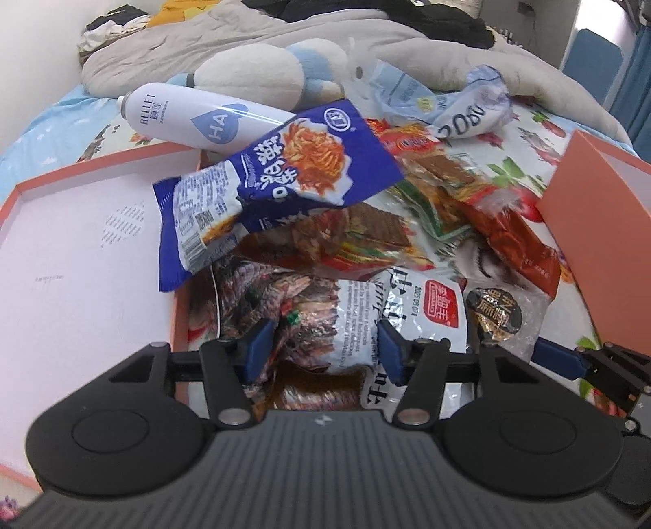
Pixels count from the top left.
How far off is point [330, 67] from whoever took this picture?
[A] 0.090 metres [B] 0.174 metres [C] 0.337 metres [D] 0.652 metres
[C]
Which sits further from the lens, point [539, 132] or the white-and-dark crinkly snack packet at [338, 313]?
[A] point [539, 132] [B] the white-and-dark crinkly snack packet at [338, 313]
[A]
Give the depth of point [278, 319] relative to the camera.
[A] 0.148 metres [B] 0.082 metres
[A]
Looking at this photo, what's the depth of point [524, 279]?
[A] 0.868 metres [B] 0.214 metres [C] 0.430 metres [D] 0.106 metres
[B]
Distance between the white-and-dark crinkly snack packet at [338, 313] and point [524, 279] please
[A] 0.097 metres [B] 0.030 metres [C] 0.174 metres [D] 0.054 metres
[C]
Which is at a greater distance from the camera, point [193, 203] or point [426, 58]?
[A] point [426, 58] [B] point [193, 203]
[A]
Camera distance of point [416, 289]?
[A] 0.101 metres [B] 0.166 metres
[B]
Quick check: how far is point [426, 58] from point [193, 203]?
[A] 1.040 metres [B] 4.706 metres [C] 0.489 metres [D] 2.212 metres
[C]
